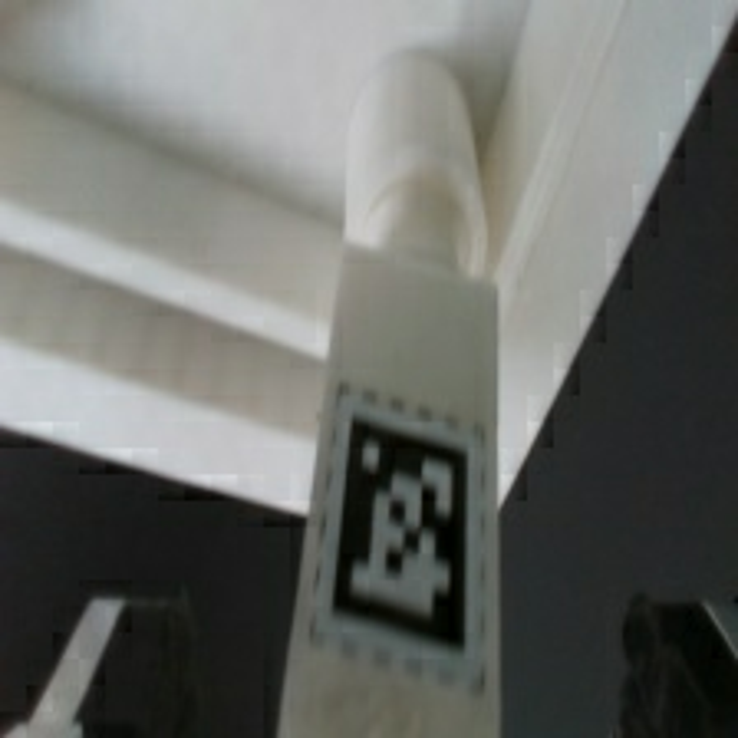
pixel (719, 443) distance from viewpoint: 19 centimetres
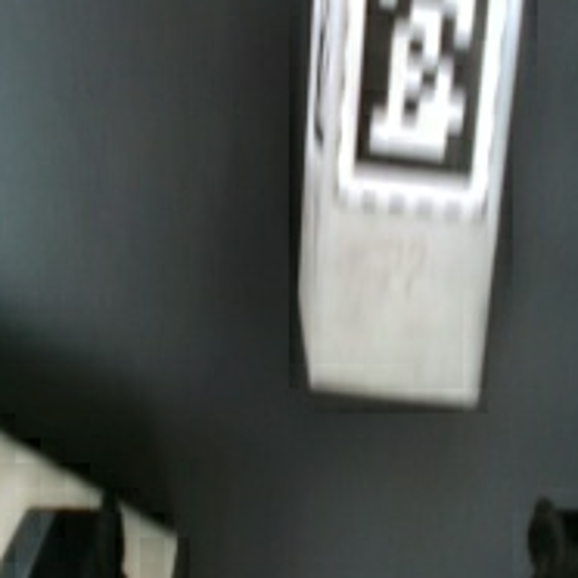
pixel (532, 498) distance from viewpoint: 12 centimetres
